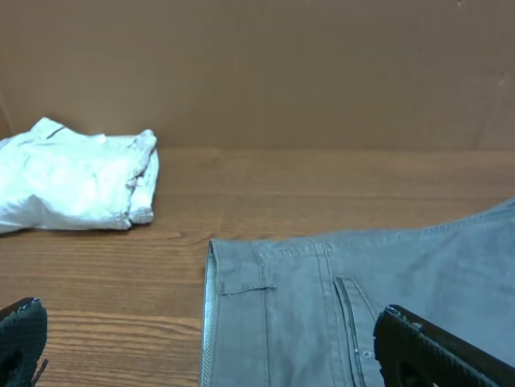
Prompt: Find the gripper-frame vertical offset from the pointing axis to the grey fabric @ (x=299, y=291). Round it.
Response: Move the gripper 13 centimetres down.

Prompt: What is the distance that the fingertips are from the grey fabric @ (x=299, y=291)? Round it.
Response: I estimate 22 centimetres.

